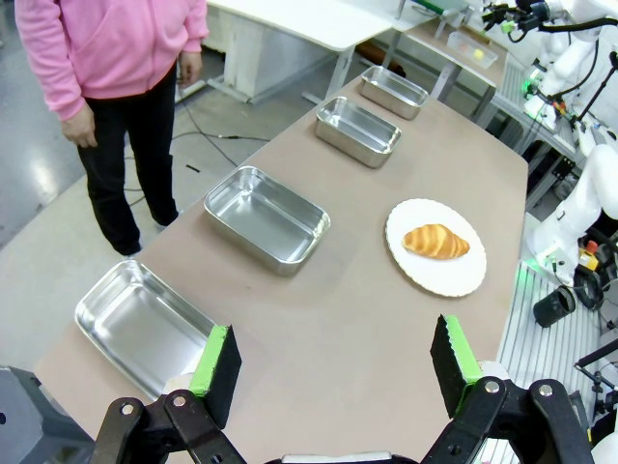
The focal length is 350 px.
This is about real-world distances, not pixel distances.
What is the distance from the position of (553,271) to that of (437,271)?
56.1cm

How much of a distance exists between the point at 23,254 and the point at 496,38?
3.378m

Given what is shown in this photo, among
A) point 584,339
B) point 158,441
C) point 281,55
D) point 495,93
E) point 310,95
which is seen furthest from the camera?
point 310,95

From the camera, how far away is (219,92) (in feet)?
7.293

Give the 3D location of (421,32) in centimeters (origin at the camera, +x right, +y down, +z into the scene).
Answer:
(58.2, -105.5, 153.1)

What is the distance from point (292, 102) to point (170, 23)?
5.584 ft

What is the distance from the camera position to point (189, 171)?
178.9cm

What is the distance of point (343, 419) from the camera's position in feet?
1.438

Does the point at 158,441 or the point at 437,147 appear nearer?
the point at 158,441

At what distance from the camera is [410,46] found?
308.8 centimetres

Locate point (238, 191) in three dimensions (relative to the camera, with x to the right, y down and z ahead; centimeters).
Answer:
(-11.9, -7.7, 58.9)

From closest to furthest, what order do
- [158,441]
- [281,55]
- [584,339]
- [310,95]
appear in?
[158,441] → [584,339] → [281,55] → [310,95]

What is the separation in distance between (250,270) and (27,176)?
178.5cm

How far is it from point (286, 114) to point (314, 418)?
81.99 inches

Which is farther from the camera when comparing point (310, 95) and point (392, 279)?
point (310, 95)

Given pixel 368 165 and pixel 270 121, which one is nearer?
pixel 368 165

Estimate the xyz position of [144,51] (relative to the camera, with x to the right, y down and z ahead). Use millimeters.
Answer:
(-378, -426, 666)

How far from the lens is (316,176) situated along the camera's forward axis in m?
0.695

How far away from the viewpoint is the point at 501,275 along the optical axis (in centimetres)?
66.1

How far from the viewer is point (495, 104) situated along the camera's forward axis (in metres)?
1.569

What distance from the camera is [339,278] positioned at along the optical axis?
0.568 meters

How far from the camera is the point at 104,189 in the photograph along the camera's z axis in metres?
1.016

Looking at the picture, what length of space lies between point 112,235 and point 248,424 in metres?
1.121
